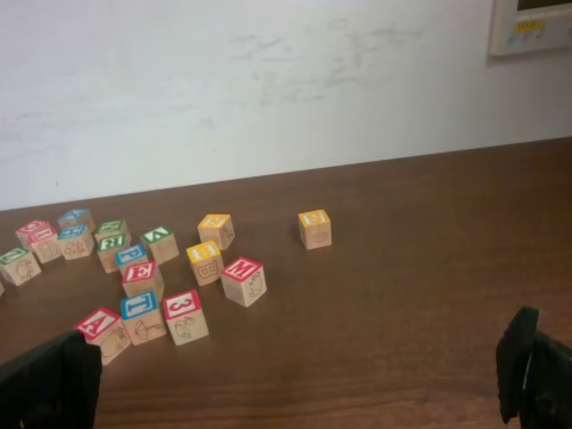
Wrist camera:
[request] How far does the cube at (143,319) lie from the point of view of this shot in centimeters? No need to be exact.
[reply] 33
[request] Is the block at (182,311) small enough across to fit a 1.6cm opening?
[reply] No.
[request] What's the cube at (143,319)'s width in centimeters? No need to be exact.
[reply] 3
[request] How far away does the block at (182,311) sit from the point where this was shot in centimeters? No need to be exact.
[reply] 33
